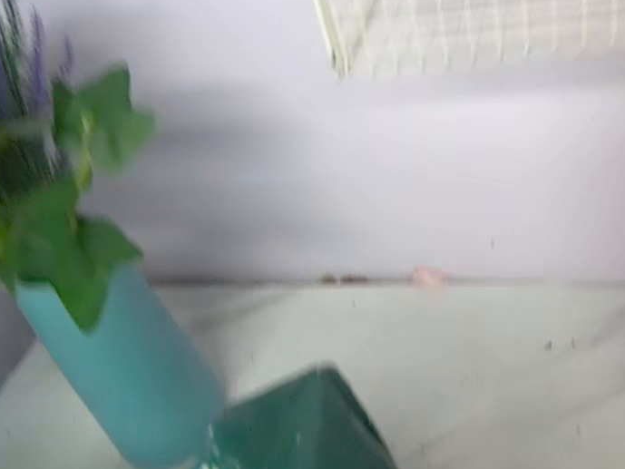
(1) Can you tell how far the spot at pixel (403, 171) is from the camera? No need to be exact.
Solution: 22 in
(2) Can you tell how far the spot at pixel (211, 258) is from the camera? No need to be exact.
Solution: 28 in
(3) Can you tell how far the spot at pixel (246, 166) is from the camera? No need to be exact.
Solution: 24 in
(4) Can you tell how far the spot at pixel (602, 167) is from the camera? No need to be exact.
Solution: 19 in
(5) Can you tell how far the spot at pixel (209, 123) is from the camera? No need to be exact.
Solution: 23 in
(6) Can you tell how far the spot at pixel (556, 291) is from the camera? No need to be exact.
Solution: 23 in
